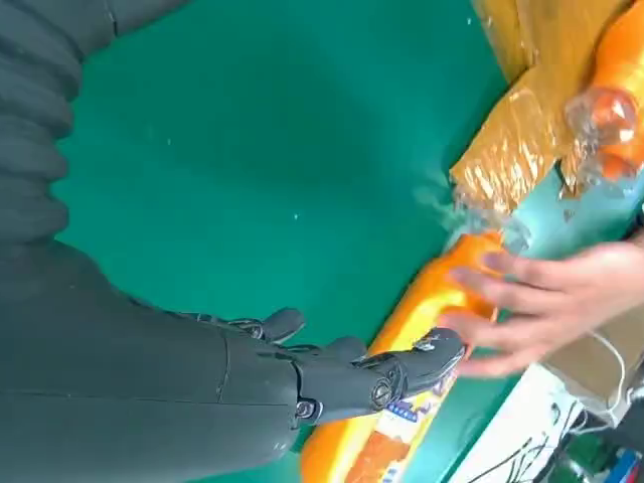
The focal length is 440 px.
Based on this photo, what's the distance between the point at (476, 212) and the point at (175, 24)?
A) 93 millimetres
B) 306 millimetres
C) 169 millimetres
B)
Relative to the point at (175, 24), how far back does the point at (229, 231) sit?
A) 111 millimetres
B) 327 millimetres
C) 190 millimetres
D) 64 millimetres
D)
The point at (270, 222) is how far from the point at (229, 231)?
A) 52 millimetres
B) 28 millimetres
B)
